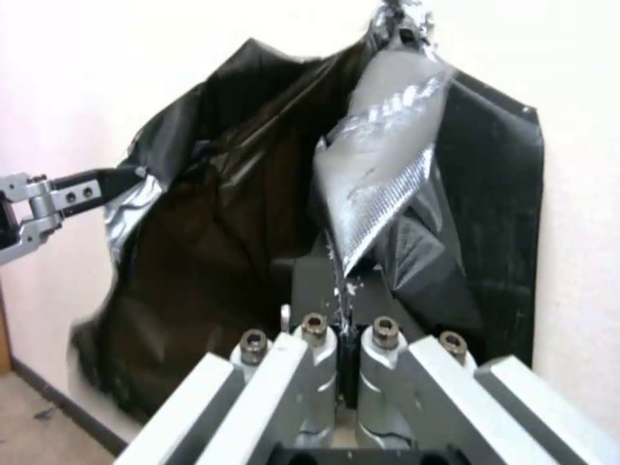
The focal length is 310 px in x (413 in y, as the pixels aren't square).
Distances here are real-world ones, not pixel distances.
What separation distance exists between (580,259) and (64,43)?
3.358ft

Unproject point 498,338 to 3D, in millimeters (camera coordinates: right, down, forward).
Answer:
(200, 83, 326)

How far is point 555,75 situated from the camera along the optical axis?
0.293m

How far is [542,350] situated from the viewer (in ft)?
1.135

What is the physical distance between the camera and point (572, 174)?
0.301 meters

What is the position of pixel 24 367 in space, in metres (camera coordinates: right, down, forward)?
(-1.046, 0.369, 1.150)

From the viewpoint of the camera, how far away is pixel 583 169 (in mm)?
297

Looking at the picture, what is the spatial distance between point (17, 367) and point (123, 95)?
3.376 feet

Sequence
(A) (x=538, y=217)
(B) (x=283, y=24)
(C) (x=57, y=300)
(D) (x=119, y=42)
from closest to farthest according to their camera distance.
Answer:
(A) (x=538, y=217)
(B) (x=283, y=24)
(D) (x=119, y=42)
(C) (x=57, y=300)

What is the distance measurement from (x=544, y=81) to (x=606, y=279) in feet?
0.522

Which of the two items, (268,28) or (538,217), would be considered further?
(268,28)

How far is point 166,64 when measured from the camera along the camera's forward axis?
0.573m

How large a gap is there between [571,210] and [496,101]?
0.114 m

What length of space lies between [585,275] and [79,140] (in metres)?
0.996

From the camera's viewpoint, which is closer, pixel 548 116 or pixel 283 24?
pixel 548 116

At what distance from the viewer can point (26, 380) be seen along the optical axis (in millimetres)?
1091

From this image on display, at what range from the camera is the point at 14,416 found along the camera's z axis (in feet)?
3.163

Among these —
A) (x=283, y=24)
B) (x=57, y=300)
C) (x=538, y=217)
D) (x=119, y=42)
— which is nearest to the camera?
(x=538, y=217)

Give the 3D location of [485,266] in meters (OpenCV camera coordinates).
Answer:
(0.182, 0.025, 0.319)

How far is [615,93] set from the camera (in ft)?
0.905

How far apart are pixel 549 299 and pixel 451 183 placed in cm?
14.6

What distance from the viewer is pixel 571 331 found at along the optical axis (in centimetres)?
32.8
